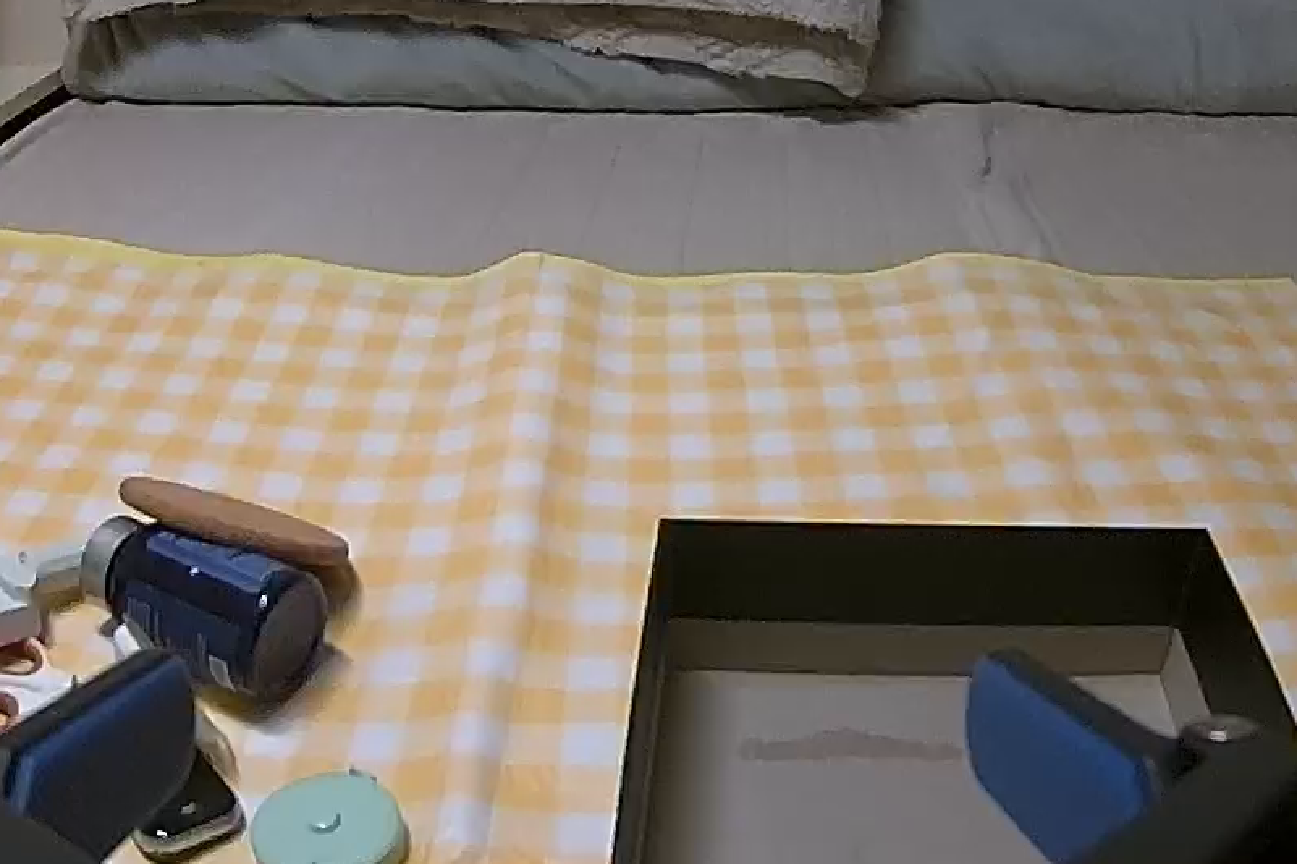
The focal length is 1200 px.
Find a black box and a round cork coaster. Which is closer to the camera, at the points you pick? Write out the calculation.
Black box: at (811, 825), depth ~ 36.8 cm
Round cork coaster: at (227, 520), depth ~ 43.9 cm
Compare the depths: 36.8 < 43.9
Answer: black box
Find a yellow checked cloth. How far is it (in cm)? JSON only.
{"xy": [497, 432], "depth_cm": 57.9}
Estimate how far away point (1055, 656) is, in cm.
41.1
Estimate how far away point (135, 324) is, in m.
0.674
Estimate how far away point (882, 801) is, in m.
0.373
